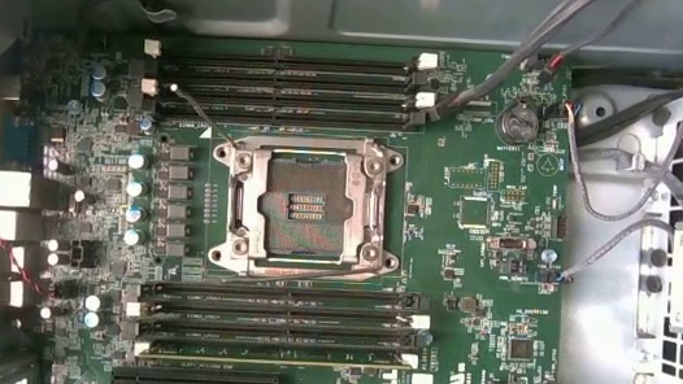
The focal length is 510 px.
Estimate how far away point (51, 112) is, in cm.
28.2
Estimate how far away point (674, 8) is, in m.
0.229
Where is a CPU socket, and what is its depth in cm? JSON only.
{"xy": [305, 204], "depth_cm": 27.9}
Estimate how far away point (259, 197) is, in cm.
27.7
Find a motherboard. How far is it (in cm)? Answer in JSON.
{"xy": [277, 240], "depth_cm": 27.9}
